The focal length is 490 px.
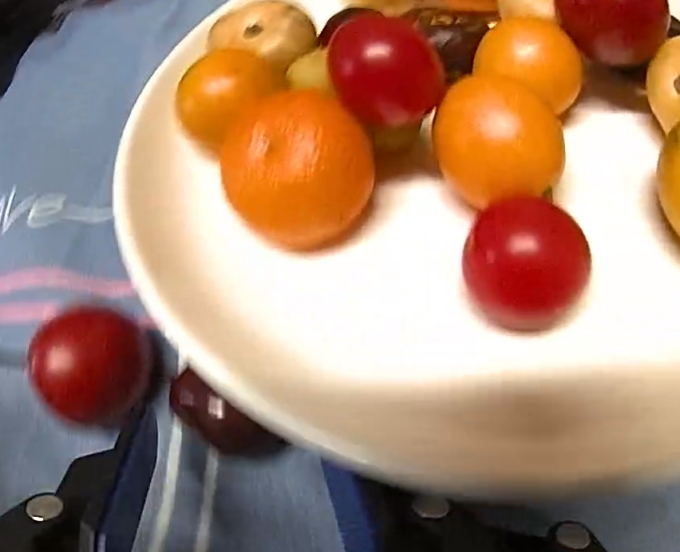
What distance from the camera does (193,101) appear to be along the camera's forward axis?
0.15m

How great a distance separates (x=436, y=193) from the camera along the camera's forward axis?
14.7 centimetres

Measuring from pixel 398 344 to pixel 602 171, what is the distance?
8.9 centimetres

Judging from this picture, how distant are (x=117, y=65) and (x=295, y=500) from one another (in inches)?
10.19

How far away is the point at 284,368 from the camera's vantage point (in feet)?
0.35

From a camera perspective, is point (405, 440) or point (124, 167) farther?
point (124, 167)

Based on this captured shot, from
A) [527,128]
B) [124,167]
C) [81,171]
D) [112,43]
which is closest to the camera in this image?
[527,128]

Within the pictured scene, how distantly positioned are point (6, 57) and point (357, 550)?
451 millimetres

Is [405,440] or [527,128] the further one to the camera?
[527,128]

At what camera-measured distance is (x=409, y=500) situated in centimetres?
8.2

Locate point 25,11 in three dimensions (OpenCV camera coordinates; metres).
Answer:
(-0.267, -0.245, 0.326)

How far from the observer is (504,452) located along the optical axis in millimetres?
86

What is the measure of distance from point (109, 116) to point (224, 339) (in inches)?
6.85

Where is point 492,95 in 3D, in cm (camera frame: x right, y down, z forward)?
(4.1, -4.6, 11.7)

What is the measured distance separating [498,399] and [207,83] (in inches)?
4.95

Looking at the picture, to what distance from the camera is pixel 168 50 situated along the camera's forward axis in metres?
0.24

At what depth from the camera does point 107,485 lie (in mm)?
77

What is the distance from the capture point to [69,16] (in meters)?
0.35

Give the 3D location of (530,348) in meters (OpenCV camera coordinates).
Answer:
(0.048, 0.017, 0.116)

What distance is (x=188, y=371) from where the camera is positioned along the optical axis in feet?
0.39

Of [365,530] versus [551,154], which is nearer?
[365,530]

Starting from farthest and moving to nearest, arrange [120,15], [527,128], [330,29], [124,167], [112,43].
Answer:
1. [120,15]
2. [112,43]
3. [330,29]
4. [124,167]
5. [527,128]

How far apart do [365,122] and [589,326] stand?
8.0 centimetres
